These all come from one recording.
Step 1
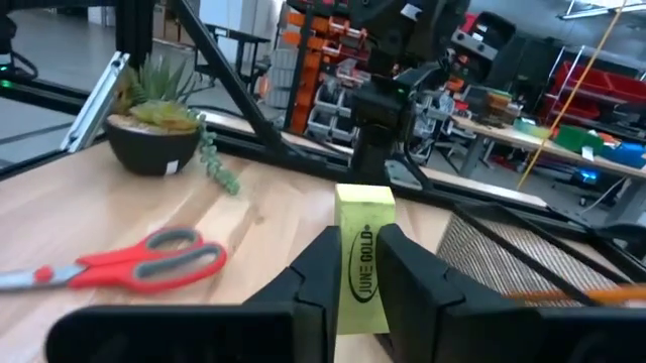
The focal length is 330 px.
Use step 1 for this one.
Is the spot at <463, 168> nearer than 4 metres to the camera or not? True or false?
True

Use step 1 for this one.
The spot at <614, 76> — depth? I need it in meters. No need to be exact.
3.7 metres

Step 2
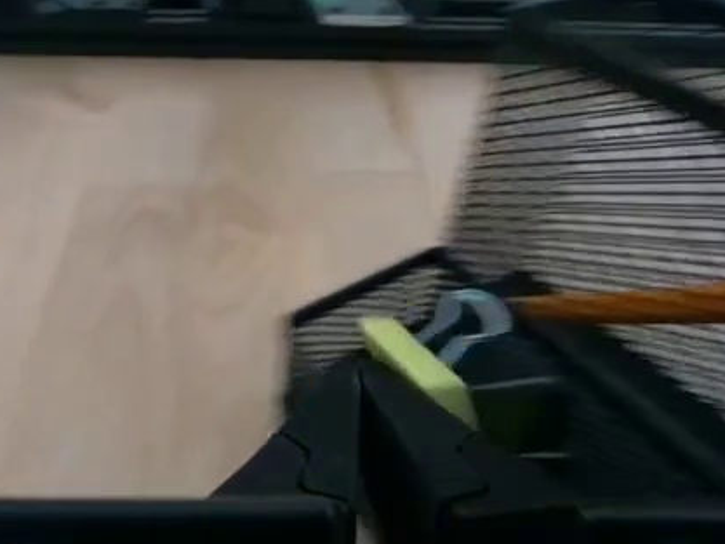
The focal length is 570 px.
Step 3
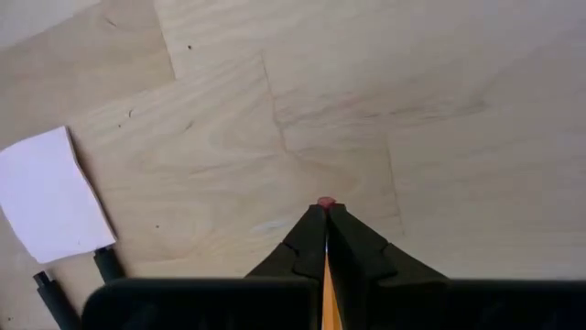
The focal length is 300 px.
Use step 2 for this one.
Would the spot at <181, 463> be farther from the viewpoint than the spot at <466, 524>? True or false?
True

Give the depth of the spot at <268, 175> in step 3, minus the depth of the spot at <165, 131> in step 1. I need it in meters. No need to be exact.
-0.2 metres

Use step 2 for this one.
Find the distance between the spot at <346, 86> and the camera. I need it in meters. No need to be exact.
0.3 metres

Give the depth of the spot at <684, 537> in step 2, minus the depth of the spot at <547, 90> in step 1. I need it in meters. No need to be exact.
-4.1 metres

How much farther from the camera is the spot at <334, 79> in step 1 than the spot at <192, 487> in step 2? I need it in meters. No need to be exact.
1.9 metres

